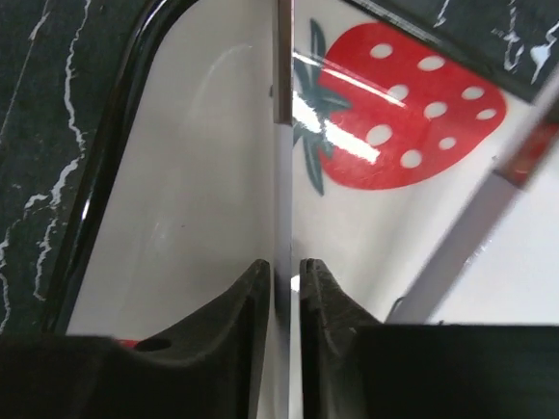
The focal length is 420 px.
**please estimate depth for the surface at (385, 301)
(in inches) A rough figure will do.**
Estimated at 7 inches.

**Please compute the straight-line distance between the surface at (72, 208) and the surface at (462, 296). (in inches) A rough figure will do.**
I get 6 inches.

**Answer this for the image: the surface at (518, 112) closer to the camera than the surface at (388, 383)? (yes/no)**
No

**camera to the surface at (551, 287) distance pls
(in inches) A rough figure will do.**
It's 7 inches away.

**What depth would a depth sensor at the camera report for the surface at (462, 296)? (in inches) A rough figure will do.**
7 inches.

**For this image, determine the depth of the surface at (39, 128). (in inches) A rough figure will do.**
The surface at (39, 128) sits about 5 inches away.

